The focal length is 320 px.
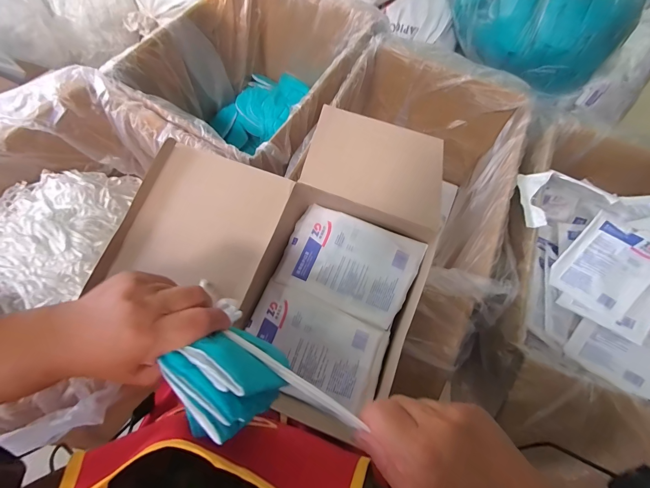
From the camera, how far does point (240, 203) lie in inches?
16.42

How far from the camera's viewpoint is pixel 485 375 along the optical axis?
1.994 feet

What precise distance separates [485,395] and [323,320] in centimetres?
37.9

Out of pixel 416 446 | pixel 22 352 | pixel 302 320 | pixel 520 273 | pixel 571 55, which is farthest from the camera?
pixel 571 55

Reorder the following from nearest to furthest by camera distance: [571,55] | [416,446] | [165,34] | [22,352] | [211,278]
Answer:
[416,446] → [22,352] → [211,278] → [165,34] → [571,55]

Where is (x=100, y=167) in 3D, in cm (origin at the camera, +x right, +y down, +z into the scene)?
(-57.1, -19.5, 81.6)

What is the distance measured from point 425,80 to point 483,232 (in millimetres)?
435

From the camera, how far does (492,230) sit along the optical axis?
2.087 feet

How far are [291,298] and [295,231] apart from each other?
4.04 inches

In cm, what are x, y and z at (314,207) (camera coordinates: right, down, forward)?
(-1.6, -5.5, 48.8)

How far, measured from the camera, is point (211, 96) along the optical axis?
1.030 metres

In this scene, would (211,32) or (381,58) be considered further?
(211,32)

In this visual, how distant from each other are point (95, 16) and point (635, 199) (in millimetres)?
1969

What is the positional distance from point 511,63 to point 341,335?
1209mm

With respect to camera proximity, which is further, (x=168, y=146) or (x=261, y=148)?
(x=261, y=148)

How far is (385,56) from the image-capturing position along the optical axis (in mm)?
820

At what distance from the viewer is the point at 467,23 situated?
1165mm

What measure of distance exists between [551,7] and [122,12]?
164.4cm

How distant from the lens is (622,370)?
54.5 centimetres

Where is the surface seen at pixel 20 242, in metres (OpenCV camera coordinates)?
(-0.573, -0.003, 0.605)

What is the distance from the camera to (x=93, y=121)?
0.715 m

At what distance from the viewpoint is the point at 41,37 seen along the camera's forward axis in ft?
3.868

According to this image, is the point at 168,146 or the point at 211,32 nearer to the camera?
the point at 168,146
